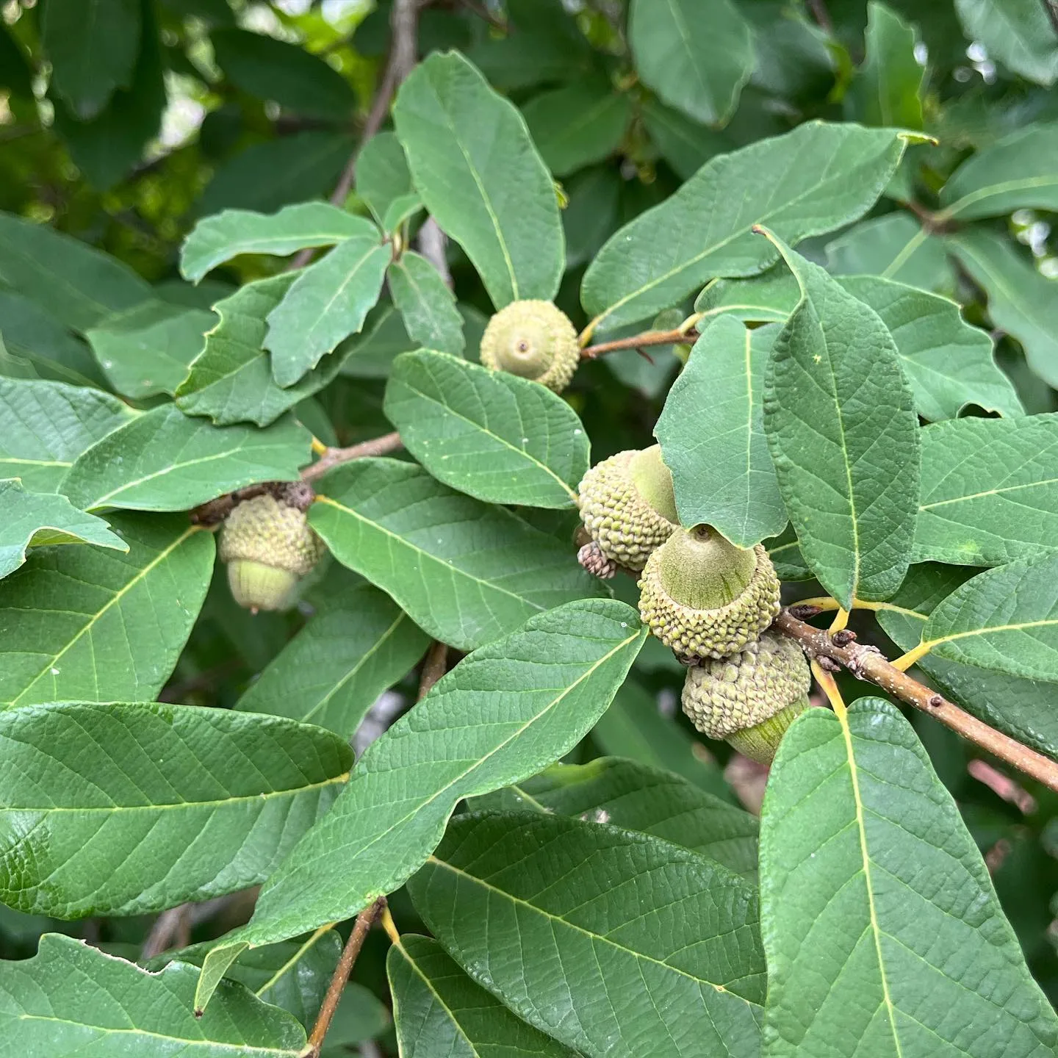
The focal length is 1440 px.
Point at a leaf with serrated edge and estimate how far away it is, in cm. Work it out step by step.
Location: (449, 764)
Opposite edges: (198, 999), (627, 605)
Span in the image = sqrt((627 - 198)^2 + (999 - 605)^2) = 582 px
Actual span ≈ 7.9 cm
Depth = focal length * actual span / span in the image = 1440 * 7.9 / 582 = 19.5 cm
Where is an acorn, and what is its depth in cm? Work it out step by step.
Location: (707, 594)
Opposite edges: (639, 591), (778, 596)
Span in the image = sqrt((778 - 639)^2 + (596 - 591)^2) = 139 px
Actual span ≈ 1.9 cm
Depth = focal length * actual span / span in the image = 1440 * 1.9 / 139 = 19.7 cm
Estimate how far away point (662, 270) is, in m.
0.253
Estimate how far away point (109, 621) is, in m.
0.223
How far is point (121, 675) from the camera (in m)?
0.219
